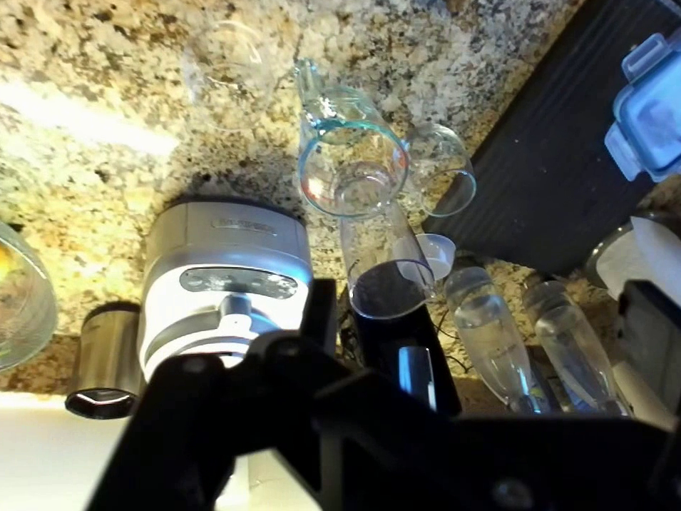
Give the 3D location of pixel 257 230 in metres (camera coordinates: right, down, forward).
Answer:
(-0.100, -0.031, 0.645)

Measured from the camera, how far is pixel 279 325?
673 mm

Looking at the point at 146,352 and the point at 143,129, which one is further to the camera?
the point at 146,352

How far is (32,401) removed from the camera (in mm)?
743

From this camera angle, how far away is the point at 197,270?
0.595 m

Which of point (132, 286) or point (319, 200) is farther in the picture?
point (132, 286)

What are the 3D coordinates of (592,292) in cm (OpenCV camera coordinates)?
(50.5, 7.5, 100.8)

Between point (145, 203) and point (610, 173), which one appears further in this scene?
point (610, 173)

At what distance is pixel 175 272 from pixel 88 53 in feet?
0.773

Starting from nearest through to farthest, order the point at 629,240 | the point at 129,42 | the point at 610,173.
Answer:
the point at 129,42 < the point at 610,173 < the point at 629,240

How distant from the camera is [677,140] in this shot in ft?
2.163

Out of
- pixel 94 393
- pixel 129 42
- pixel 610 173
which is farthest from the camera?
pixel 610 173

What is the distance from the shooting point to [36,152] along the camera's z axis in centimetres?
60.5

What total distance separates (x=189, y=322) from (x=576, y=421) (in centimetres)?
58.2

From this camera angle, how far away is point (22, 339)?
678 mm

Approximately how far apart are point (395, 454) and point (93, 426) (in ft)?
2.604

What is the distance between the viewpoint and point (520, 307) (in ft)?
3.255

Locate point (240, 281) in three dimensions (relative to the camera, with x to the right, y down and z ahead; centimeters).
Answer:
(-11.4, 3.0, 61.6)

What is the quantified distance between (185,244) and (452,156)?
14.22 inches

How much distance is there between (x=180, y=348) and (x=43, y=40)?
1.135ft

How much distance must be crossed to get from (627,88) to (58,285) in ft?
2.646

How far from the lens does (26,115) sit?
0.574 metres

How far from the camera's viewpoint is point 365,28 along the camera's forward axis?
0.568m
